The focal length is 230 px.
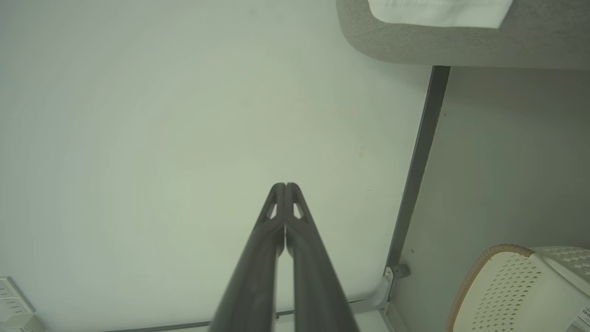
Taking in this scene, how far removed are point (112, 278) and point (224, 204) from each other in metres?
0.34

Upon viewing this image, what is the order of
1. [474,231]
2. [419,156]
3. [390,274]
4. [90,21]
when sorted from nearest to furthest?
[90,21] < [474,231] < [419,156] < [390,274]

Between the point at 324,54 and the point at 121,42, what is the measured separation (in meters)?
0.33

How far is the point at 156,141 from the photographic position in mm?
410

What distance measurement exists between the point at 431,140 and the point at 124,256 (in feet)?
2.46

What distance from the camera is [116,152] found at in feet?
1.33

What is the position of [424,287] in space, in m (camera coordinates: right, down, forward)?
(0.346, 0.320, 0.581)

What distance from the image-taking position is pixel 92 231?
46.1 centimetres

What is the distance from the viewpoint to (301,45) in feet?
1.27

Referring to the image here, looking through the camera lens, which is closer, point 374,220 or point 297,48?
point 297,48

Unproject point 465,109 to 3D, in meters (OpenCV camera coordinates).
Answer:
(0.340, -0.113, 0.433)

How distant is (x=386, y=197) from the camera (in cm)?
57.8

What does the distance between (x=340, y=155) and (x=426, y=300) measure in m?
0.46

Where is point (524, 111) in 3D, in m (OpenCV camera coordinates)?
(0.361, -0.086, 0.333)

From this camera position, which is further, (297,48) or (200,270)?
(200,270)

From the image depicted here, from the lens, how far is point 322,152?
0.48 metres

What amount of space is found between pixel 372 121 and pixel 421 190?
23.5cm

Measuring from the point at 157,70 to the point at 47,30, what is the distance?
162 mm

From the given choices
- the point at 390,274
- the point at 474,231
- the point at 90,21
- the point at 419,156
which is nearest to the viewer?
the point at 90,21

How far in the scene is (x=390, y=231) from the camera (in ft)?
2.08

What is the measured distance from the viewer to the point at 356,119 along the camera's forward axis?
467mm

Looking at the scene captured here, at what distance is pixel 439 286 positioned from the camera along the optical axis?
525mm
